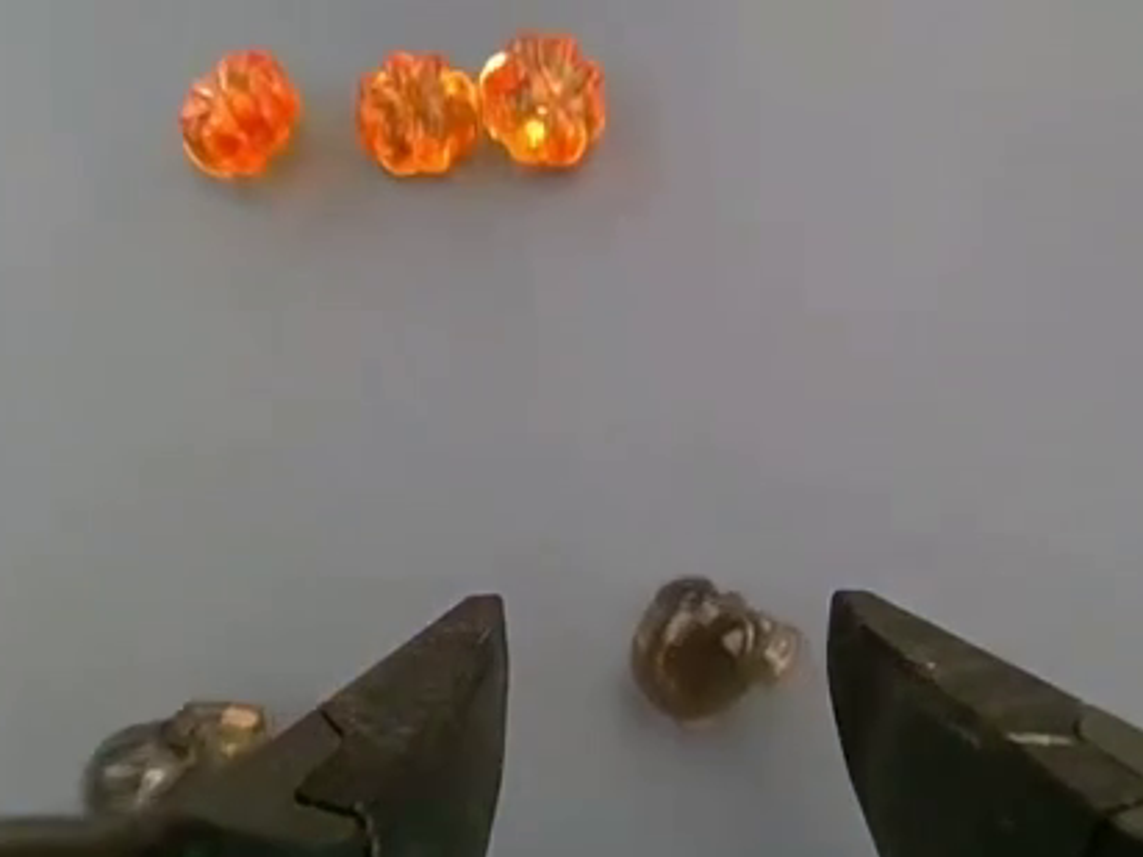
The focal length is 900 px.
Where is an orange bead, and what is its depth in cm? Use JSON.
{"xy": [239, 106], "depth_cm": 16.1}
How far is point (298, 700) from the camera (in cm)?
13.7
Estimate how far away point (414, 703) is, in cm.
7.8
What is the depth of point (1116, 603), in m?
0.142
